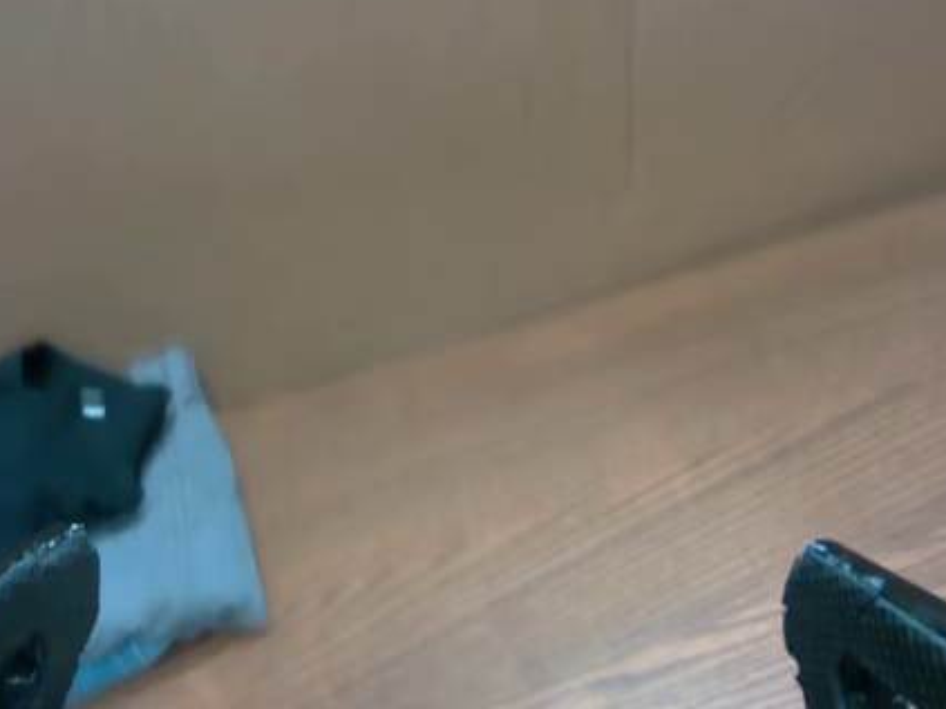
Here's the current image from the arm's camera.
Q: Pulling the grey-blue cloth at pixel column 184, row 593 toward the side edge of the photo it's farthest from: left or right? Return JSON.
A: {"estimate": "right"}
Q: If a hook dragged the grey-blue cloth at pixel column 184, row 593 horizontally until it reached the nearer side edge of the picture, would it move right or left? Return JSON.
A: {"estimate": "left"}
